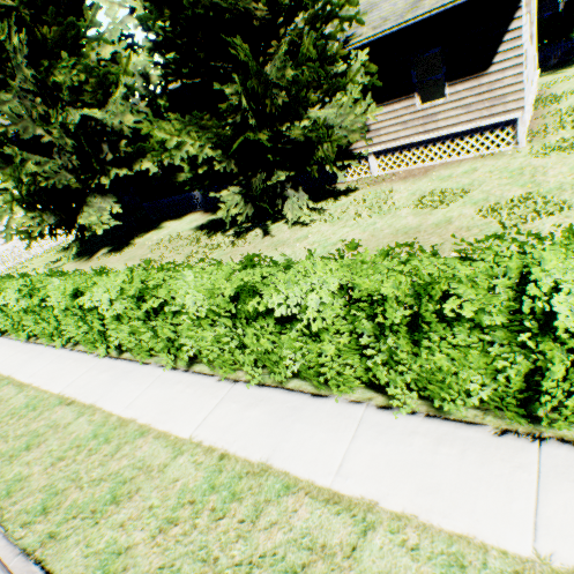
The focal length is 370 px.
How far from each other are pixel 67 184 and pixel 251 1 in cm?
1119

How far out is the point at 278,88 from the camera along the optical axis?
10456 mm

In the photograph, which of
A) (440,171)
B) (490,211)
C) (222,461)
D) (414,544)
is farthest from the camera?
(440,171)

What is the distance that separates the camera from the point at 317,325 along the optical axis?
4.12 m

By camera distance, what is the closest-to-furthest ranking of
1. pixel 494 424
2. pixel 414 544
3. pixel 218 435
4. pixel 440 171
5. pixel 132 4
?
pixel 414 544, pixel 494 424, pixel 218 435, pixel 132 4, pixel 440 171

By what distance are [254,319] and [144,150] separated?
577 inches

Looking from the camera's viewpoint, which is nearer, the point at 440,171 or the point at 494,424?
the point at 494,424

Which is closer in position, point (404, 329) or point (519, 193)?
point (404, 329)

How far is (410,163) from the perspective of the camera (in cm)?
1406

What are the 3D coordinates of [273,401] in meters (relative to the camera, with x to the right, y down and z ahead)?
(-0.19, 1.62, 5.17)

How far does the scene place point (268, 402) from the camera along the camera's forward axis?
5179 mm

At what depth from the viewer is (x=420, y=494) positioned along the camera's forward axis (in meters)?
3.39

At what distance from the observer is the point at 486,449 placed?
3.57 metres

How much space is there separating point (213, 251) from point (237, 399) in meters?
8.26

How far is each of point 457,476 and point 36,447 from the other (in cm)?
635

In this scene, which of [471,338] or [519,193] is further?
[519,193]

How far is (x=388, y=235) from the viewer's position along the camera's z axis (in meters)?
9.28

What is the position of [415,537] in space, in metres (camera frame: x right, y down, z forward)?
(1.10, 2.15, 3.09)

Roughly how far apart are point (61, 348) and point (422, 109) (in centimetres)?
1337

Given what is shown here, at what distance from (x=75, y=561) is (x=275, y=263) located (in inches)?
166

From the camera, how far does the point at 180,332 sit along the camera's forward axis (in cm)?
620

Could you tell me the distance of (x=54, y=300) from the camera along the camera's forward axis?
25.9 ft

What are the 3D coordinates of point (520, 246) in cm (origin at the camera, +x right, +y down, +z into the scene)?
(230, -39, 363)
